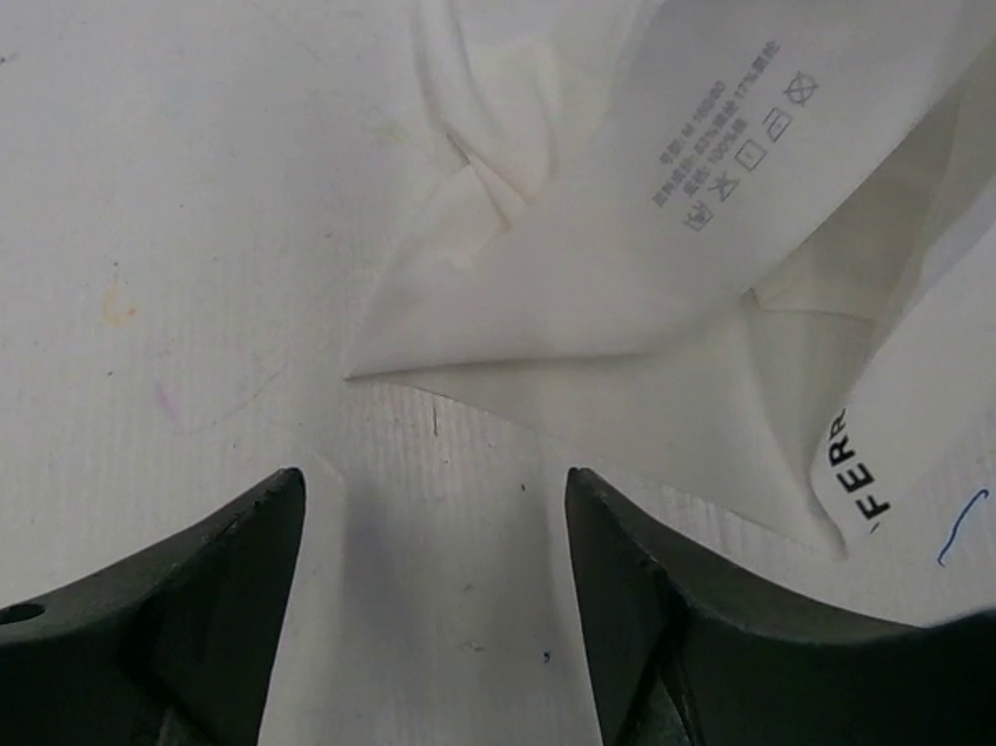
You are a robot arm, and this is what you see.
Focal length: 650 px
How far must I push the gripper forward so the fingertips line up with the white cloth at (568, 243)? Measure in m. approx. 0.064 meters
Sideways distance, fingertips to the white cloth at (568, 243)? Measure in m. right 0.034 meters
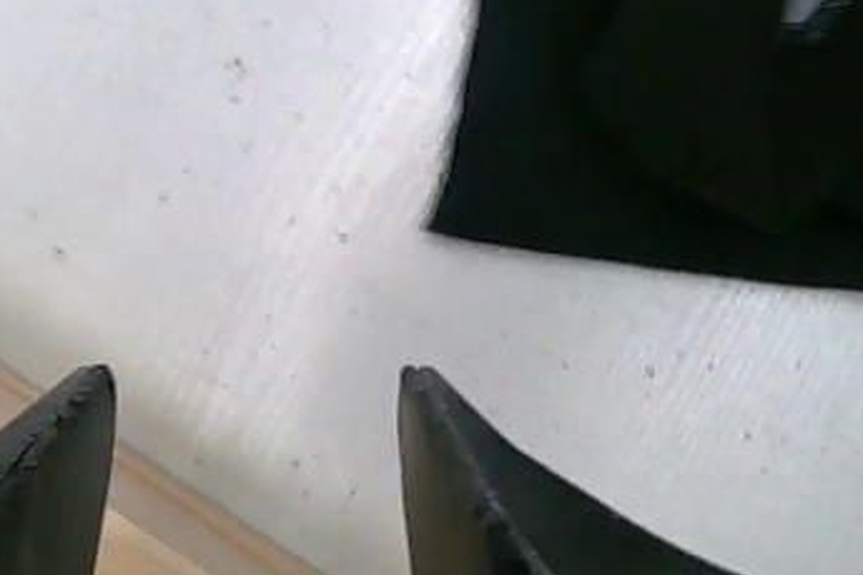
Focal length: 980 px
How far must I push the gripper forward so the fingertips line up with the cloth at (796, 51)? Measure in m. approx. 0.129 meters
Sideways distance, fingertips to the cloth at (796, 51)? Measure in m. right 0.140 meters
